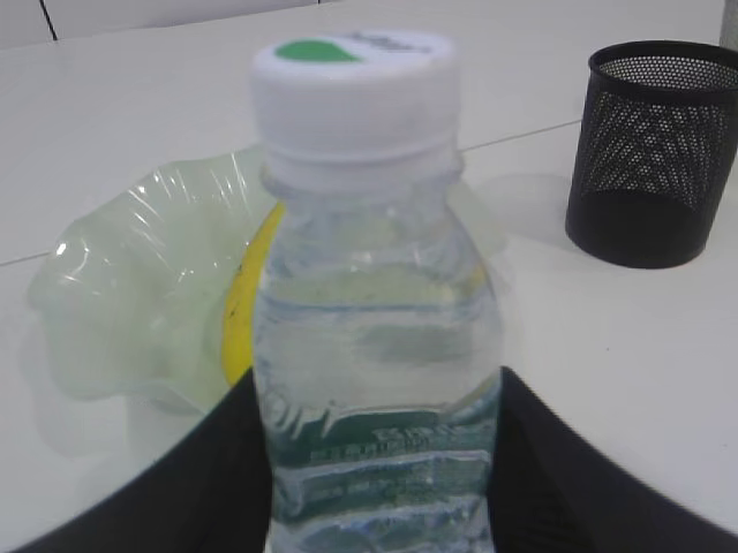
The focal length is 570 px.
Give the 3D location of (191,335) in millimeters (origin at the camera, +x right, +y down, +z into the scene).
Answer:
(-92, 41, 295)

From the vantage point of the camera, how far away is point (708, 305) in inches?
11.68

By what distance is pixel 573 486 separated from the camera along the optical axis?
0.074 metres

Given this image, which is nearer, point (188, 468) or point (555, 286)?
point (188, 468)

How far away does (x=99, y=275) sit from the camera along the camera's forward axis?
0.941 feet

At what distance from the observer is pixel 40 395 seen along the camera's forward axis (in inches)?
10.80

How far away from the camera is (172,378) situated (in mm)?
264

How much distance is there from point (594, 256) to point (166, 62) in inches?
22.50

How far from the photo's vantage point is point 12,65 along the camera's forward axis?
2.375 ft

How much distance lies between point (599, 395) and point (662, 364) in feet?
0.126

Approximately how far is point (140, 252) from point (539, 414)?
26.6cm

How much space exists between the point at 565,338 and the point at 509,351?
0.100ft

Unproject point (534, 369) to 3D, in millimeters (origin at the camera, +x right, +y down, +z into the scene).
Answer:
(78, 53, 269)

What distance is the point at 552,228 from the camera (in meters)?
0.362

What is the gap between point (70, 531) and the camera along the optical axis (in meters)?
0.065

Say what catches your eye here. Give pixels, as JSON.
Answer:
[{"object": "bottle", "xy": [375, 347]}]

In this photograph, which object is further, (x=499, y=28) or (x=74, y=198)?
(x=499, y=28)

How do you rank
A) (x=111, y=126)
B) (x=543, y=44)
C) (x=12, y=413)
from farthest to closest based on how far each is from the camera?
(x=543, y=44) > (x=111, y=126) > (x=12, y=413)
